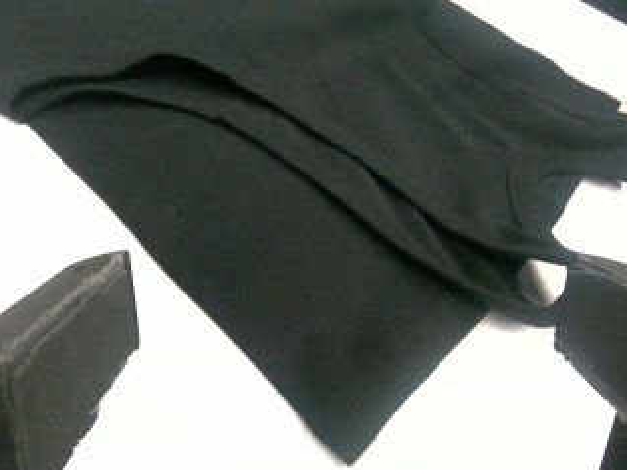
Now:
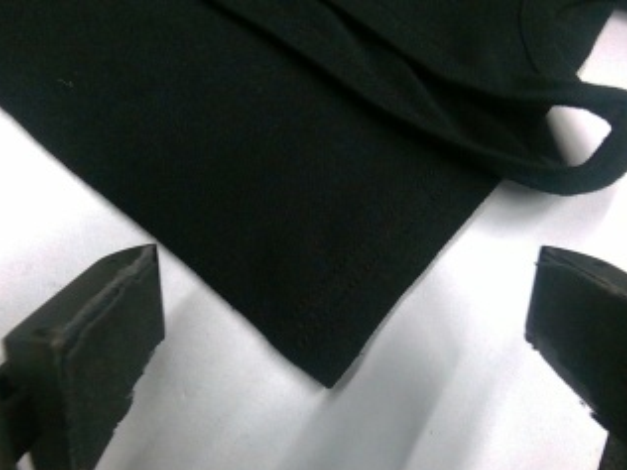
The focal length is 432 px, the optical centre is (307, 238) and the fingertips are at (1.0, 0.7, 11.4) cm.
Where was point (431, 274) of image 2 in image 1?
[434, 381]
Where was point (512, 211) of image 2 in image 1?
[498, 336]
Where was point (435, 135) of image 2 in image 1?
[439, 272]
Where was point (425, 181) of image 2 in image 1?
[430, 307]
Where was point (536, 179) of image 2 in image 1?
[517, 313]
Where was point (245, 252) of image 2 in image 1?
[290, 350]
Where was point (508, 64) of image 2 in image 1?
[498, 219]
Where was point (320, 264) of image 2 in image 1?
[347, 364]
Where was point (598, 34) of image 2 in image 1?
[568, 200]
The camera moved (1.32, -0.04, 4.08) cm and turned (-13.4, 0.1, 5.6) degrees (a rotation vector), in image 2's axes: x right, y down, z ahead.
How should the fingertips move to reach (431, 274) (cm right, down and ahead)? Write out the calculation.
Match in image 1: (434, 381)
Lens distortion: small, but the parallax is too slight for a reliable depth
Depth by eye ≈ 13.0 cm
Right of the camera = (x - centre x) · depth / focal length = (431 - 307) · 13.0 / 432 = 3.7 cm
Down from the camera = (y - centre y) · depth / focal length = (274 - 238) · 13.0 / 432 = 1.1 cm
Offset = (right, down, depth) - fingertips = (3.7, 1.1, 13.0) - (1.0, 0.7, 11.4) = (2.7, 0.4, 1.6) cm
If I closed now, would that point be between the fingertips? maybe
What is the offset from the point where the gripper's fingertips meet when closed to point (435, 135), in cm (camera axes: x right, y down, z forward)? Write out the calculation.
Match in image 1: (439, 272)
Lens distortion: small
Corrected for the turn = (439, 272) rotated by (13.4, -0.1, -5.6) degrees = (438, 157)
Parallax in y = 157 - 135 = 22 px
Pixels from centre = 157 - 238 = -81 px
Depth = (focal length · move down - pixels from centre · move ahead) / parallax = (432 · (-0.04) - (-81) · 4.08) / 22 = (-17.28 - (-330.48)) / 22 = 313.2 / 22 = 14.2 cm
Right of the camera = (x - centre x) · depth / focal length = (435 - 307) · 14.2 / 432 = 4.2 cm
Down from the camera = (y - centre y) · depth / focal length = (135 - 238) · 14.2 / 432 = -3.4 cm
Offset = (right, down, depth) - fingertips = (4.2, -3.4, 14.2) - (1.0, 0.7, 11.4) = (3.2, -4.1, 2.8) cm
If I closed now, would that point be between the fingertips? no
